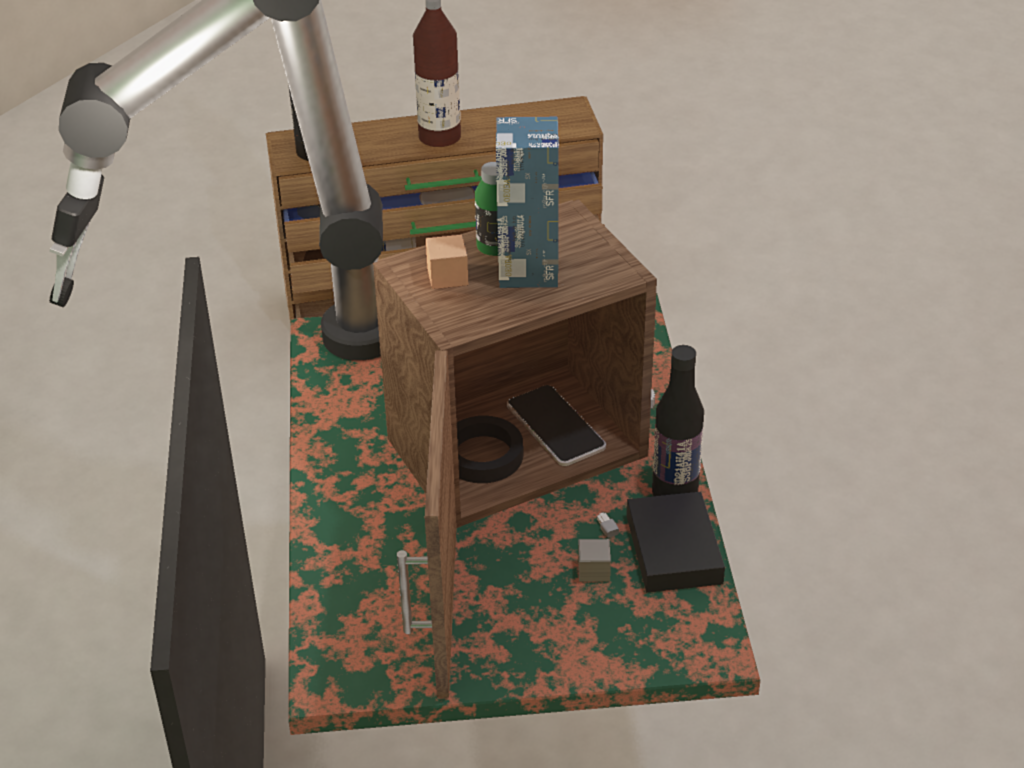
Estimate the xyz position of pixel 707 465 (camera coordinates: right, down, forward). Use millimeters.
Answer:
(384, 160, 3358)

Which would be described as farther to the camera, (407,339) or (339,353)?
(339,353)

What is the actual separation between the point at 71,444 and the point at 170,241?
27.76 inches

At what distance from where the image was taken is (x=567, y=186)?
12.013ft

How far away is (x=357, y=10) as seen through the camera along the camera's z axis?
4.812m

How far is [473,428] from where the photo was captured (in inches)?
89.25

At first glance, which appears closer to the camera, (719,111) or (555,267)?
(555,267)

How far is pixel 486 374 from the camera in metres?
2.316

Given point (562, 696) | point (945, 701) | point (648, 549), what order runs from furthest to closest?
point (945, 701)
point (648, 549)
point (562, 696)

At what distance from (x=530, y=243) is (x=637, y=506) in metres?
0.369

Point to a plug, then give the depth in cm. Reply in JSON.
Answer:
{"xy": [607, 525], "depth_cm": 215.0}

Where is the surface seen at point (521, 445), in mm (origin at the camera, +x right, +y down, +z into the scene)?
(12, 80, 2229)

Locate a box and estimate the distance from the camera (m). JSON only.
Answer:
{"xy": [527, 201], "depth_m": 1.986}

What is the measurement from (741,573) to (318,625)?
127.1cm

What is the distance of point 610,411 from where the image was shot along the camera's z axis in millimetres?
2296

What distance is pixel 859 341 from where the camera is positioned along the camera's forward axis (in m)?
3.647

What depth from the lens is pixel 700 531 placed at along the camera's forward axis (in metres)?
2.113

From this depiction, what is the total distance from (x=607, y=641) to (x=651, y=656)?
5.6 centimetres

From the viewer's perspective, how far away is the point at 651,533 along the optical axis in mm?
2112
